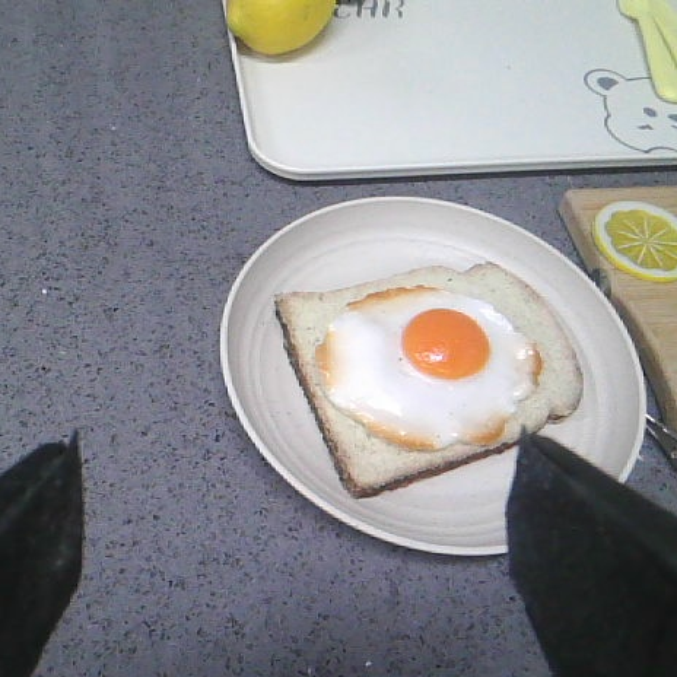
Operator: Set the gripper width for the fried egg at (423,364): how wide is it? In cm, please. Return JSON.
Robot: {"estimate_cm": 9.0}
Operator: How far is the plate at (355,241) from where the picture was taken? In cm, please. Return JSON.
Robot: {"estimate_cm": 39.5}
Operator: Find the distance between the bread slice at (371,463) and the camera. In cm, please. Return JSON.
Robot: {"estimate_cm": 30.8}
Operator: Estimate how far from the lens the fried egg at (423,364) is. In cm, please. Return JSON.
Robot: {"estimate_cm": 33.1}
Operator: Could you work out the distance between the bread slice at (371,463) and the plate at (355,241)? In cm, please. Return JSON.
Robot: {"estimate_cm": 13.6}
